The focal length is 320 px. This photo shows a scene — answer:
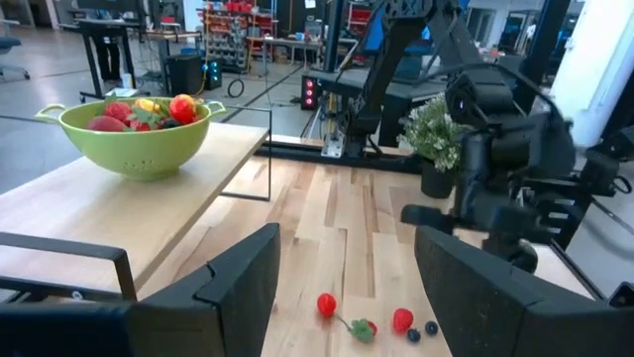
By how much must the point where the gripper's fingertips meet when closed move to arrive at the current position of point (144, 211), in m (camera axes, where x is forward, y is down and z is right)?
(0.199, 0.011, -0.180)

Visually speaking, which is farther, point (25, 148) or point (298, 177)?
point (25, 148)

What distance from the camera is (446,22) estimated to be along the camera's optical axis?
18.09 inches

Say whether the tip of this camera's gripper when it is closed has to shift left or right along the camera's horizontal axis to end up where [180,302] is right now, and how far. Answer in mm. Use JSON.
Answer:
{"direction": "left", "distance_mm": 35}

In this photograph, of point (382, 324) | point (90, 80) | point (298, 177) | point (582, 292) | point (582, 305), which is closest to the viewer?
point (582, 305)

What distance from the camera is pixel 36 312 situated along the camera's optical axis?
0.035 meters

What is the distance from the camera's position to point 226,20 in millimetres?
4022

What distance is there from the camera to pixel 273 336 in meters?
0.377

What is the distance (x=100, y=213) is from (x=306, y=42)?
14.180 feet

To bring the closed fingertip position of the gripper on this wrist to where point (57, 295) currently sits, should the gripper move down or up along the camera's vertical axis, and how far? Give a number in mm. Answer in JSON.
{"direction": "down", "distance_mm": 60}

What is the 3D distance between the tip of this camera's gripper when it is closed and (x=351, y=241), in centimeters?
44.3

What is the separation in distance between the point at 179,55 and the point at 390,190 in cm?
372.8

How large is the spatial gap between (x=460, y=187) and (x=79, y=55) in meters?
5.968

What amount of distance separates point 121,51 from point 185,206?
3993 mm

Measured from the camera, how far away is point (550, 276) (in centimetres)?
49.9

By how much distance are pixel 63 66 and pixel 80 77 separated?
25.25 inches

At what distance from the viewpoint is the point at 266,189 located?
0.668 m

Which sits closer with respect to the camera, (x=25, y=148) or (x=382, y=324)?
(x=382, y=324)

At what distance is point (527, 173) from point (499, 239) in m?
0.094

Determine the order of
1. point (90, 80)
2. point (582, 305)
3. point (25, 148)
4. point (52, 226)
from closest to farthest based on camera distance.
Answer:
point (582, 305)
point (52, 226)
point (25, 148)
point (90, 80)

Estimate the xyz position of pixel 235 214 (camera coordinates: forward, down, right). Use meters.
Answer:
(0.582, 0.061, -0.154)

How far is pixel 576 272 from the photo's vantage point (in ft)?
1.662

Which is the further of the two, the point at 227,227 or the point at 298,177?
the point at 298,177

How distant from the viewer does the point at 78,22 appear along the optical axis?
2.943 metres

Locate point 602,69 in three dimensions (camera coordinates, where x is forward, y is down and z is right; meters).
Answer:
(3.261, -1.139, 2.906)

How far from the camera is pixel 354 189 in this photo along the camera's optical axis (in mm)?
688

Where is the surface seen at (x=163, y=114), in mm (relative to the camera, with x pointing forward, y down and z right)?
(369, -77, -180)
